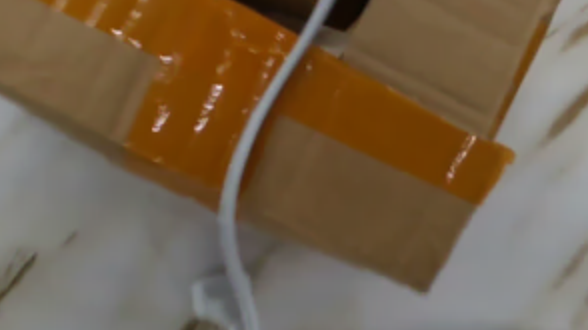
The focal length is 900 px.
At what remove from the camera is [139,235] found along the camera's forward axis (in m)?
0.433

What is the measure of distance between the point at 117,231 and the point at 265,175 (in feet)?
0.536

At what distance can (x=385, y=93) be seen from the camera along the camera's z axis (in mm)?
283

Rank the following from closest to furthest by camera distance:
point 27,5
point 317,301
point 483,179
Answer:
1. point 483,179
2. point 27,5
3. point 317,301

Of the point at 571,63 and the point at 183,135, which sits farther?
the point at 571,63

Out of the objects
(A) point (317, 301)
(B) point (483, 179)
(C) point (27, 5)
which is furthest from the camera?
(A) point (317, 301)

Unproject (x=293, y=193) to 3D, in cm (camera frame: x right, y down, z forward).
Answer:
(0.0, 0.9, 29.1)

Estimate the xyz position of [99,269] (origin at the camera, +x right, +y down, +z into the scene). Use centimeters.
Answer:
(-9.4, 5.0, 43.1)

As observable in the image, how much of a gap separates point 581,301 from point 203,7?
244 millimetres

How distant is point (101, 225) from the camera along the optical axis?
43.4 cm

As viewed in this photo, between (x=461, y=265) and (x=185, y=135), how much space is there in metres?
0.189

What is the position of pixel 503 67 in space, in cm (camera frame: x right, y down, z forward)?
(6.8, -3.2, 29.7)

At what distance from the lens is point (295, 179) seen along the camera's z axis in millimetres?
291

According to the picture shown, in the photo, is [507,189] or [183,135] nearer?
[183,135]

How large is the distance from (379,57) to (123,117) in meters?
0.086

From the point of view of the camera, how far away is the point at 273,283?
0.430 metres

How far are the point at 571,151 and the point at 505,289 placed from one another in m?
0.074

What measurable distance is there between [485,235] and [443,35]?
164mm

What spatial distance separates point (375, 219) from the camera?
0.288 meters

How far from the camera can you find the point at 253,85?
289 millimetres

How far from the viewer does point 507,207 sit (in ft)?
1.432

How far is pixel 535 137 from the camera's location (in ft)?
1.449
